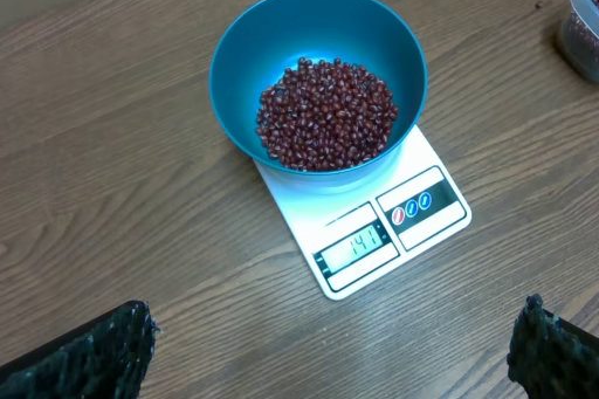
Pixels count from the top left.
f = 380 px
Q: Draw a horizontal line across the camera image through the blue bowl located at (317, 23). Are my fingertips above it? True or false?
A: false
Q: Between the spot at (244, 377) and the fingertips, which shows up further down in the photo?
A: the spot at (244, 377)
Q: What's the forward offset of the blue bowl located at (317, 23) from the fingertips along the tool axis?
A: around 302 mm
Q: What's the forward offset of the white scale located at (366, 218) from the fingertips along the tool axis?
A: around 224 mm
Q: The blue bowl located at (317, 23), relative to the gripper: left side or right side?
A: left
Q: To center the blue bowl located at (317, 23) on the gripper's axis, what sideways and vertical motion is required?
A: left by 19 mm / up by 56 mm
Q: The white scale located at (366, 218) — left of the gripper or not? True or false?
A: false
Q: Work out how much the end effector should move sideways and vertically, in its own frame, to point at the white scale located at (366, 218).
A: right by 25 mm / down by 101 mm
